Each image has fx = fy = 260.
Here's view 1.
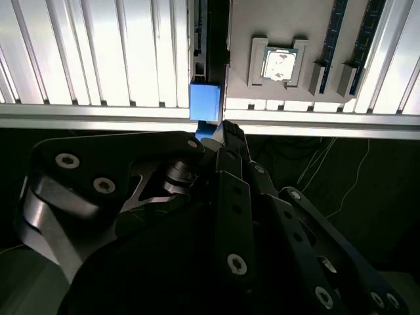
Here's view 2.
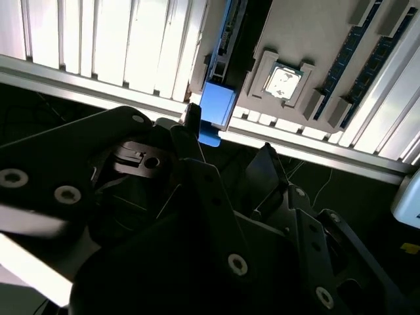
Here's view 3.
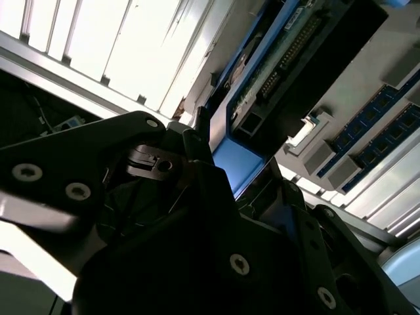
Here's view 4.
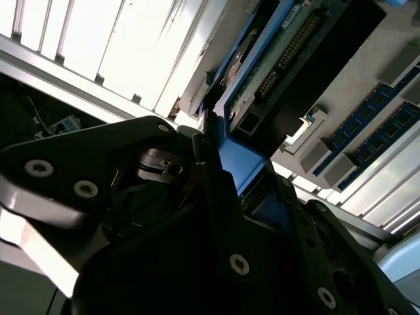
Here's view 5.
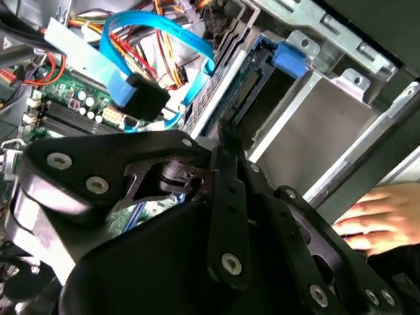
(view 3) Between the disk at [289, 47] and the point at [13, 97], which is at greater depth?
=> The point at [13, 97].
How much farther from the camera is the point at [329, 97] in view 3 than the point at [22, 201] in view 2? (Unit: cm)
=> 19.5 cm.
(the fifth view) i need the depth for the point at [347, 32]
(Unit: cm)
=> 11.2 cm.
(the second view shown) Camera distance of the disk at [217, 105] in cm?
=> 17.3 cm.
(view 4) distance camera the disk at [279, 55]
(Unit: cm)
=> 11.3 cm.
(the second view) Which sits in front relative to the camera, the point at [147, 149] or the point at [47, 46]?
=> The point at [147, 149].
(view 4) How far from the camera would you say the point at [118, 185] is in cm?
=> 9.8 cm.
